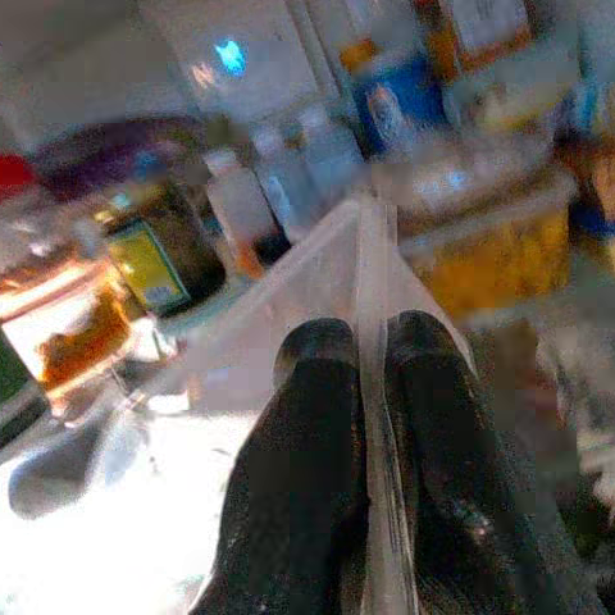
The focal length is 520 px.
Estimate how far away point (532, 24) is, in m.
0.399
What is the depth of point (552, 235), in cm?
29.0
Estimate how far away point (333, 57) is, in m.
0.510
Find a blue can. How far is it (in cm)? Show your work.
Pixel: (397, 92)
Opposite edges: (357, 111), (437, 83)
Apparent size = sqrt((437 - 357)**2 + (111 - 83)**2) = 85 px
Real size ~ 6.9 cm
Depth = focal length * real size / apparent size = 520 * 6.9 / 85 = 42.2 cm
